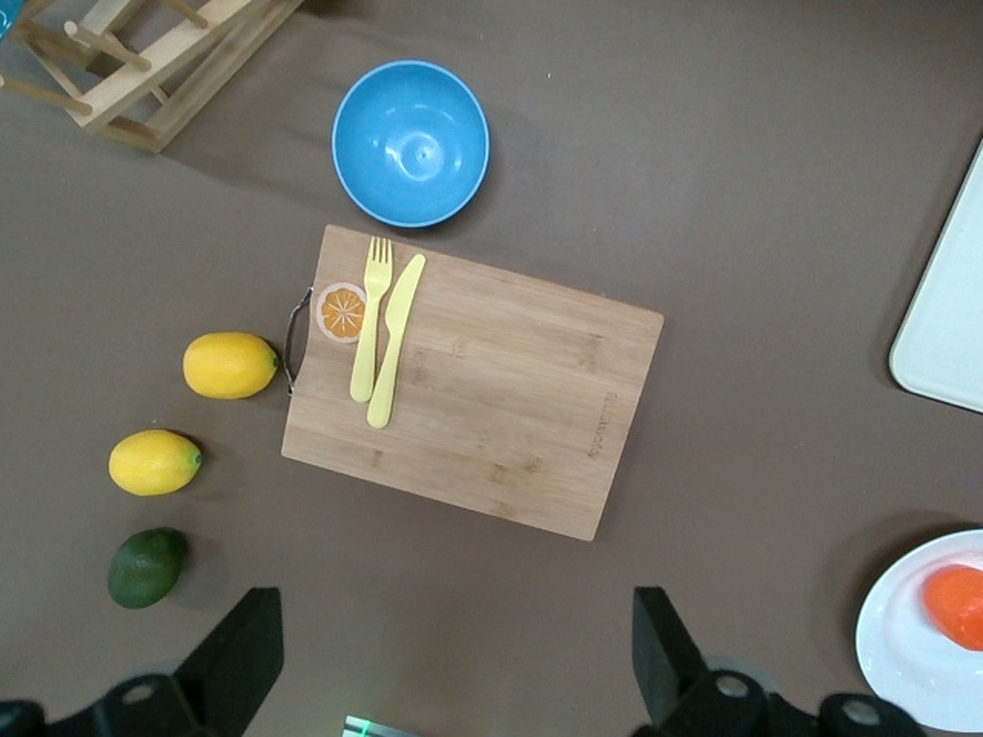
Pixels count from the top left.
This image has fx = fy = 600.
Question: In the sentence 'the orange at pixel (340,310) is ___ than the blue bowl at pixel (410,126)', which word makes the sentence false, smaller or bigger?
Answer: bigger

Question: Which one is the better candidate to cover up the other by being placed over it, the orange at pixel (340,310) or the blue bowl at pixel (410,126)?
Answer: the blue bowl

